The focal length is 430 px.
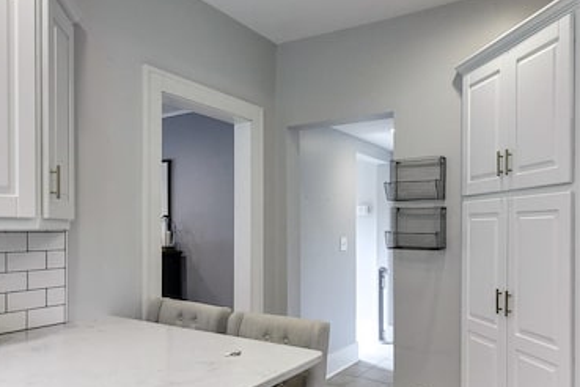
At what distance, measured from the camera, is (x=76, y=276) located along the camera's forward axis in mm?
1966

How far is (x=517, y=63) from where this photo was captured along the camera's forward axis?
2.07 meters

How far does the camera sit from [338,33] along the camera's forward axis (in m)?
3.07

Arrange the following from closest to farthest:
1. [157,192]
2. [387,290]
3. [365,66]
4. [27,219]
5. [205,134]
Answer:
[27,219], [157,192], [365,66], [205,134], [387,290]

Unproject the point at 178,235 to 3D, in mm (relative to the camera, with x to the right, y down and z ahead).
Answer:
(-1038, 404, 4089)

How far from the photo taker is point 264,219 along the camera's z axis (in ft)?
10.1

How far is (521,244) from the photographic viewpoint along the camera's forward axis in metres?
1.98

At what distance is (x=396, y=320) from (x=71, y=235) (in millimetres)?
1938

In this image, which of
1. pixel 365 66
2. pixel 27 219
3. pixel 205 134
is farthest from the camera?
pixel 205 134

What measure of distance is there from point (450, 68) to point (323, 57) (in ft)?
2.98

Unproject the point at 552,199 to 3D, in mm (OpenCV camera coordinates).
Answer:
(1131, 27, 1811)

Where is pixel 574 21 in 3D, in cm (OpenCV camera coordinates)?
(116, -69, 176)

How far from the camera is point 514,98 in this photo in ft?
6.82

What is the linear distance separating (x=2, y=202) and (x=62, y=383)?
66 cm

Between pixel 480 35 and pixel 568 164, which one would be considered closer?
pixel 568 164

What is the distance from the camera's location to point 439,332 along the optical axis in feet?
8.35

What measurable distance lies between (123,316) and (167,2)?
170 cm

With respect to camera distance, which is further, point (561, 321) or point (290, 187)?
point (290, 187)

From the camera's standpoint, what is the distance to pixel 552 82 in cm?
186

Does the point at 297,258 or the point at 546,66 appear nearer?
the point at 546,66

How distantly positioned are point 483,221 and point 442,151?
0.55 meters

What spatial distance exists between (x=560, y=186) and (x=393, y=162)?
1.10 metres

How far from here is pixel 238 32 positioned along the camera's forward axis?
298 cm
